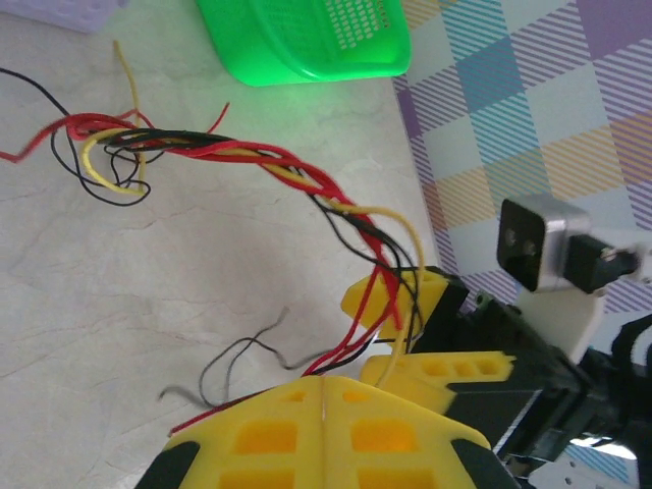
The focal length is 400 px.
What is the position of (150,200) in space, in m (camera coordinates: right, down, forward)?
(-0.135, -0.036, 0.317)

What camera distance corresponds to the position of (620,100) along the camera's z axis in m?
0.53

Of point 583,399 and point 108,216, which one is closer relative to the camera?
point 583,399

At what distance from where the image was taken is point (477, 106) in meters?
0.65

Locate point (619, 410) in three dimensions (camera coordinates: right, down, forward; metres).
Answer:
(0.157, 0.086, 0.208)

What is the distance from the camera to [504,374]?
0.538 feet

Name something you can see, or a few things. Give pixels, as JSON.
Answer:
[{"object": "cables", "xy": [267, 154]}]

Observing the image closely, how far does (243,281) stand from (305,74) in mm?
189

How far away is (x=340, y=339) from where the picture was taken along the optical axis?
0.44 metres

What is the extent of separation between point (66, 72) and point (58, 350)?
19.8cm

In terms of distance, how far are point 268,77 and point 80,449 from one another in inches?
13.32

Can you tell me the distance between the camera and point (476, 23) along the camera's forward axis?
62.5cm

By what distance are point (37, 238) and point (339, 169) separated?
332 millimetres

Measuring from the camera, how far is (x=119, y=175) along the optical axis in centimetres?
30.3

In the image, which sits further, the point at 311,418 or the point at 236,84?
the point at 236,84

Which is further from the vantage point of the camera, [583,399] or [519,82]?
[519,82]

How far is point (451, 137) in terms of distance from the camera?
0.68 m

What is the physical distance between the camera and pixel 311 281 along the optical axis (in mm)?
428
